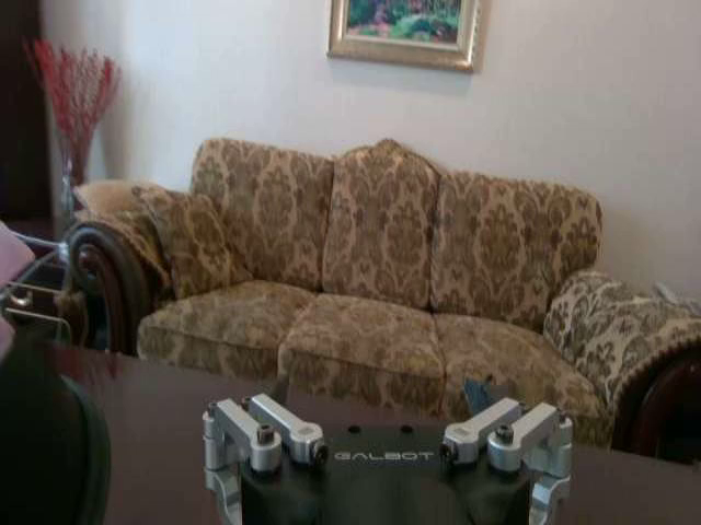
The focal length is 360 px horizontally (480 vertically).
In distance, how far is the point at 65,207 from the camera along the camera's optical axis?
6.917 ft

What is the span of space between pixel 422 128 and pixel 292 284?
97.7cm

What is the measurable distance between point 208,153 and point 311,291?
2.536 ft

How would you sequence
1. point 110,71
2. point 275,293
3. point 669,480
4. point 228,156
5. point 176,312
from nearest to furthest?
point 669,480, point 176,312, point 275,293, point 228,156, point 110,71

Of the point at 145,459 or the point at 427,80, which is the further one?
the point at 427,80

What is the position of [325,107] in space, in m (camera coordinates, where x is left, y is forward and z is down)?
(0.157, 2.065, -0.695)

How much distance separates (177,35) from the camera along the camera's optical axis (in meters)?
2.12

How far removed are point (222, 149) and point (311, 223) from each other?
1.853 feet

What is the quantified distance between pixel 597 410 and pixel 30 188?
3082 mm

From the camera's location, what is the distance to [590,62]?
1.85 m

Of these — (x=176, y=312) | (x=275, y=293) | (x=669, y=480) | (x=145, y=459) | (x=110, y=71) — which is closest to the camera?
(x=145, y=459)

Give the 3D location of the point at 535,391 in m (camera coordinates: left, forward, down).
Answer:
(-0.591, 1.149, 0.301)

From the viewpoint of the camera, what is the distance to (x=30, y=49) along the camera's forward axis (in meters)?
2.15

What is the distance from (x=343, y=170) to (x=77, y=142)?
63.15 inches

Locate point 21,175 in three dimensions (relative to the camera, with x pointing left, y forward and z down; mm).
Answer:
(2017, 2157, -419)

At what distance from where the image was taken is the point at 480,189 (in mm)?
1722

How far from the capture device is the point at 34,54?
2173mm

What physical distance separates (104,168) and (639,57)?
10.217 feet

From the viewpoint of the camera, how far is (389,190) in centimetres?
178.1

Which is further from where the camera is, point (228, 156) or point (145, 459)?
point (228, 156)

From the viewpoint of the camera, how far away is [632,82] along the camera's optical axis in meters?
1.83

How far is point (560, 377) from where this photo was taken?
120.1cm
